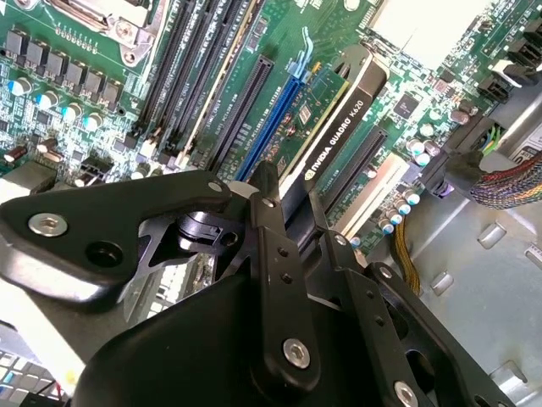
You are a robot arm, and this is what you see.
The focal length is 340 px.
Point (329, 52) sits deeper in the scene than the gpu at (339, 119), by 53mm.
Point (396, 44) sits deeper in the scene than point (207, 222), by 75mm.
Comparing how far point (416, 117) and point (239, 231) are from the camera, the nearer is point (239, 231).
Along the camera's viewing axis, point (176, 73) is 189mm out.
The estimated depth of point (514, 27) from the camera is 182mm.
